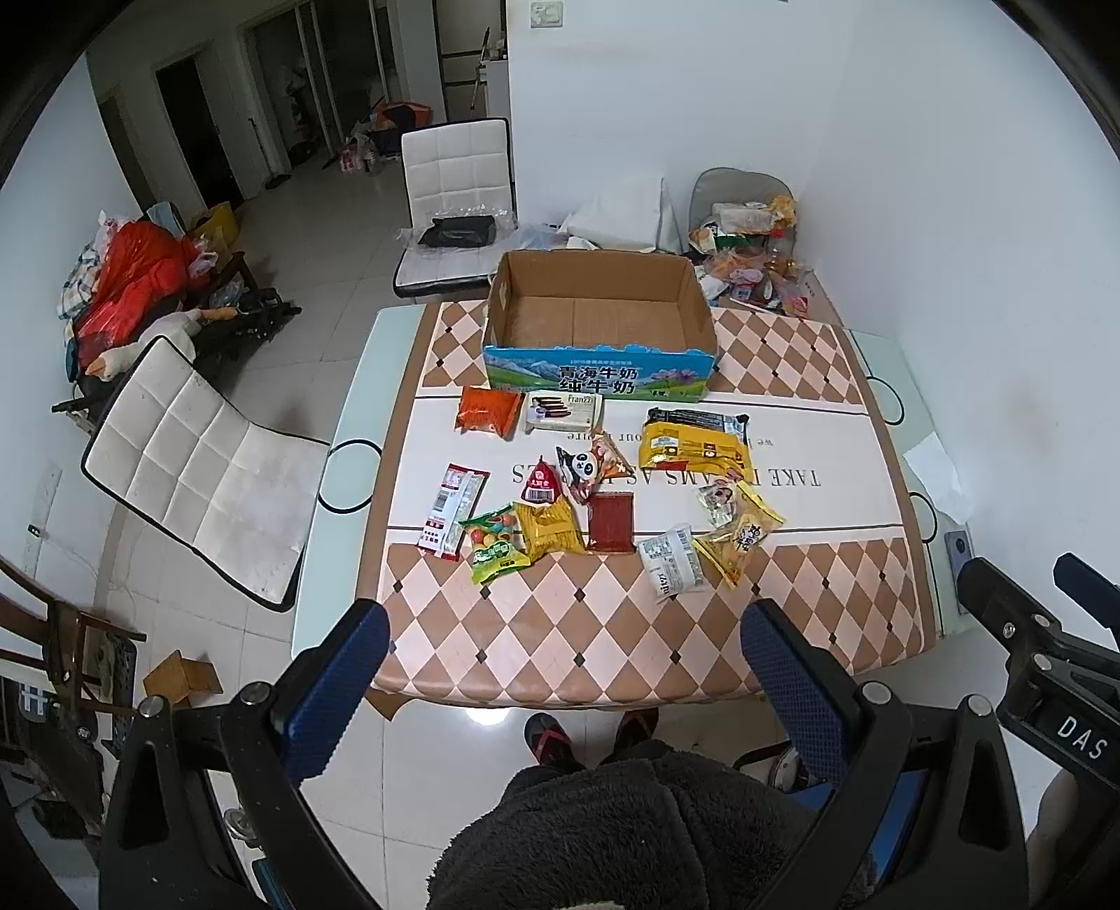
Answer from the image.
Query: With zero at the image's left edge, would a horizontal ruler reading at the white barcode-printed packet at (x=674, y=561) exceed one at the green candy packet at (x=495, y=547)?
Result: Yes
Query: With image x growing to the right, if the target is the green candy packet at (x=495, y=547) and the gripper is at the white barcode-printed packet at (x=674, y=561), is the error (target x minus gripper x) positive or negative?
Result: Negative
